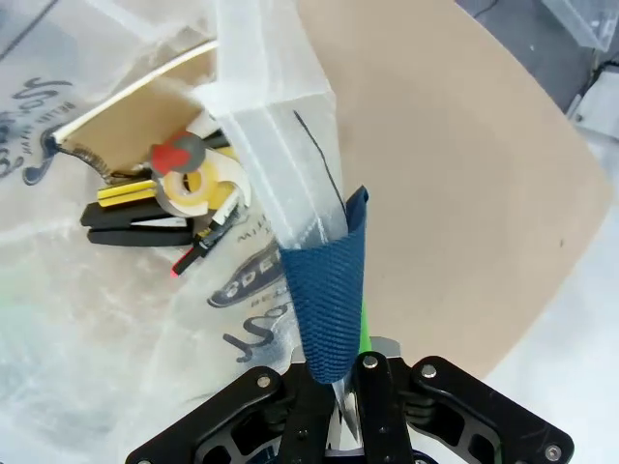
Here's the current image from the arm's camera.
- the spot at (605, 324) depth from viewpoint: 40.9 centimeters.
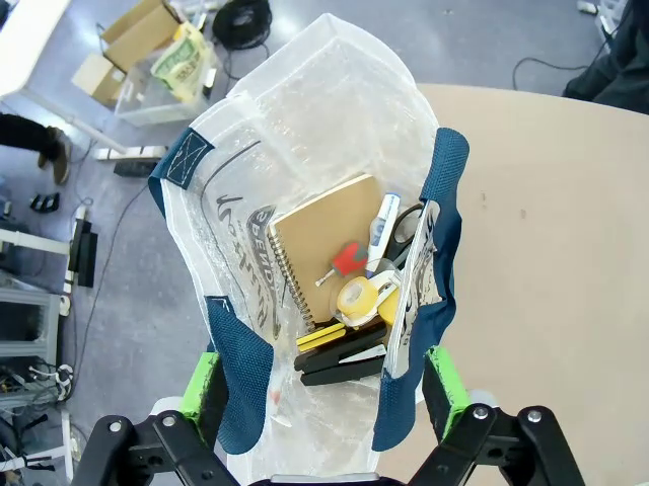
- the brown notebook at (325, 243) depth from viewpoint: 46.5 centimeters.
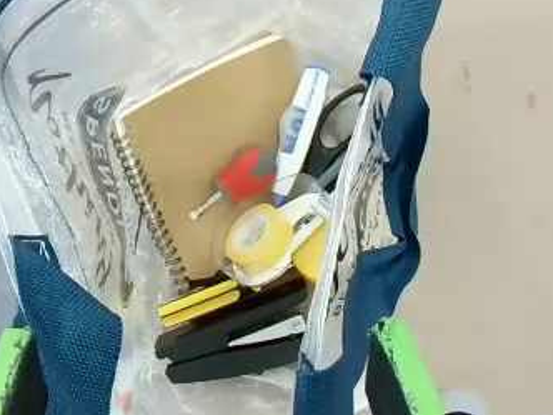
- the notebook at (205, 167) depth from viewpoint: 46.5 centimeters.
